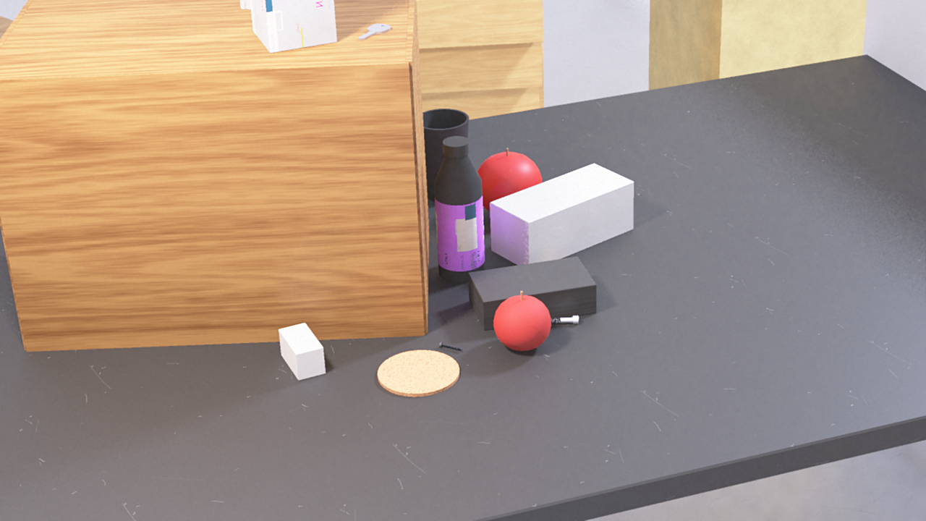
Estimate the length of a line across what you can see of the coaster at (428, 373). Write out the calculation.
True size ≈ 8.5 cm
Edges: (377, 373), (459, 373)
Size in the image = 459 - 377 = 82 px
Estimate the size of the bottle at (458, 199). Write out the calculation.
True size ≈ 17.3 cm
Edges: (455, 136), (462, 282)
Size in the image = sqrt((462 - 455)^2 + (282 - 136)^2) = 146 px
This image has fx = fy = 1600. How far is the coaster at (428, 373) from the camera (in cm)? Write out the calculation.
Depth = focal length * true size / size in the image = 1600 * 8.5 / 82 = 165.9 cm
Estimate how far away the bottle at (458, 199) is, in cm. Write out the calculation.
Depth = focal length * true size / size in the image = 1600 * 17.3 / 146 = 189.6 cm
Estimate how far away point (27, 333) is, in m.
1.75
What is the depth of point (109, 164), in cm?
165.4
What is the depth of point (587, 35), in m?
4.32
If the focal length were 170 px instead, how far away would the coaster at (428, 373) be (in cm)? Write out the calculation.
Depth = focal length * true size / size in the image = 170 * 8.5 / 82 = 17.6 cm
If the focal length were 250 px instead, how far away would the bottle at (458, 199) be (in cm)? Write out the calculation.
Depth = focal length * true size / size in the image = 250 * 17.3 / 146 = 29.6 cm
